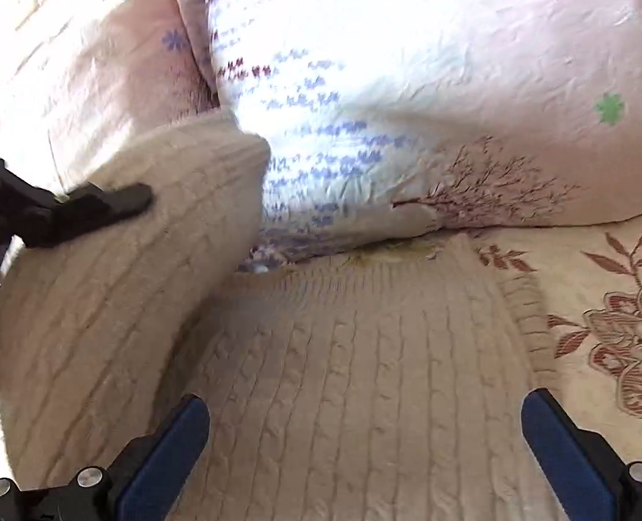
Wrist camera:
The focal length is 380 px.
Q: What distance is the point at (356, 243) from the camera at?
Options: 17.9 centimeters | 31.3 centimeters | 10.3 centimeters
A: 31.3 centimeters
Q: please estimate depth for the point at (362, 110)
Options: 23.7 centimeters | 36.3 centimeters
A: 23.7 centimeters
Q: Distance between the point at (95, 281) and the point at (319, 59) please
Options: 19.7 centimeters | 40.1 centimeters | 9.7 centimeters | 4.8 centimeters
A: 19.7 centimeters
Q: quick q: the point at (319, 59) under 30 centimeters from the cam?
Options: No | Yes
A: Yes
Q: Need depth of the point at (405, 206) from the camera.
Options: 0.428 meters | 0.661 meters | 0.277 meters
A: 0.277 meters
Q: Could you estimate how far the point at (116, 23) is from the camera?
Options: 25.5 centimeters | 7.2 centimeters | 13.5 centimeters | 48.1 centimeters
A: 25.5 centimeters
